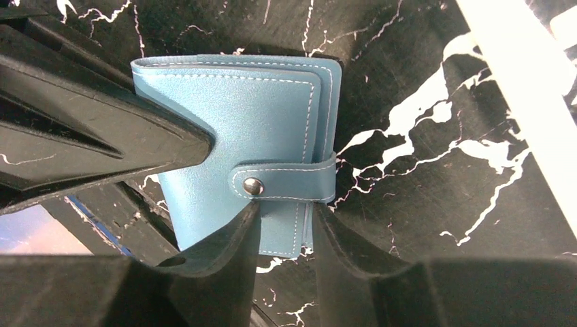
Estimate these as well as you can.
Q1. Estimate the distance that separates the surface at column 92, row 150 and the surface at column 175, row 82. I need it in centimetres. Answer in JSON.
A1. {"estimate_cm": 4.2}

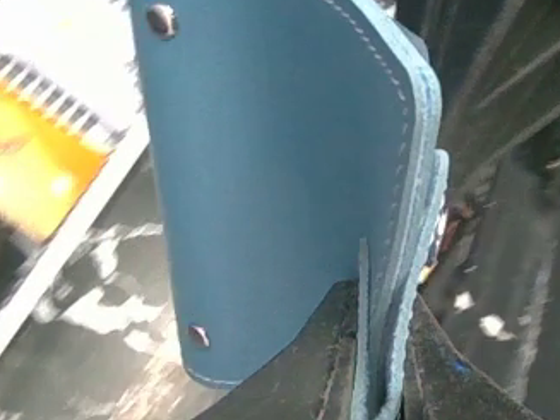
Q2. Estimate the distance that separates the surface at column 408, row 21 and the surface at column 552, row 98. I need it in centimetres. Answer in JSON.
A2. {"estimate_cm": 4.8}

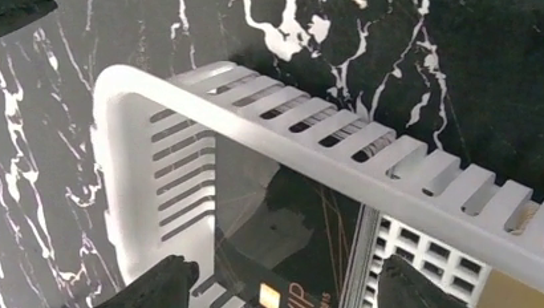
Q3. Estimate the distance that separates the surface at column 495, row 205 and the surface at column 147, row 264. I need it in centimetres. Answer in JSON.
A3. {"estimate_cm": 13.4}

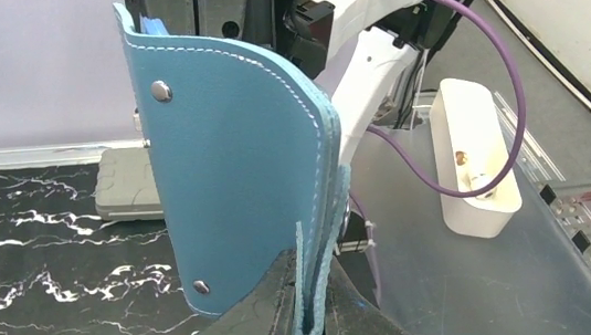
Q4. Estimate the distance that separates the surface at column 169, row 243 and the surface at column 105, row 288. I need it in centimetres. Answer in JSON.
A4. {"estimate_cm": 10.7}

